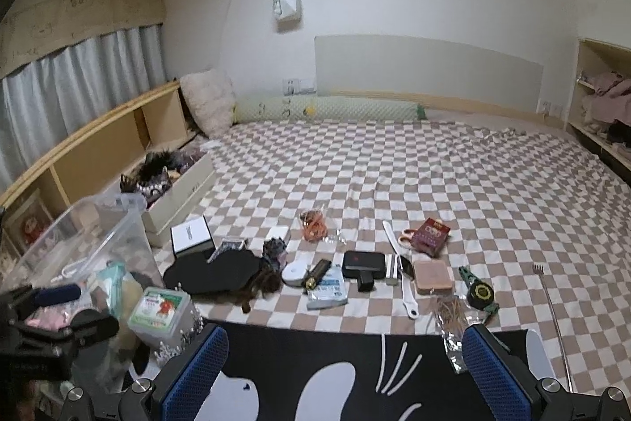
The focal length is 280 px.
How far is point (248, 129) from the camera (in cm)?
107.4
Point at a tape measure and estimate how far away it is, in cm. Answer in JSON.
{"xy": [481, 292], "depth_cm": 40.5}
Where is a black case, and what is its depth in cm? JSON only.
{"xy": [364, 263], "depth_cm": 47.6}
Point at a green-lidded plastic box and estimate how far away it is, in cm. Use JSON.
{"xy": [161, 309], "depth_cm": 34.1}
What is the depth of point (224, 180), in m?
0.76
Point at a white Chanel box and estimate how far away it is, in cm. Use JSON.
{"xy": [191, 234], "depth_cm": 51.8}
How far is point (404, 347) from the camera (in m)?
0.36
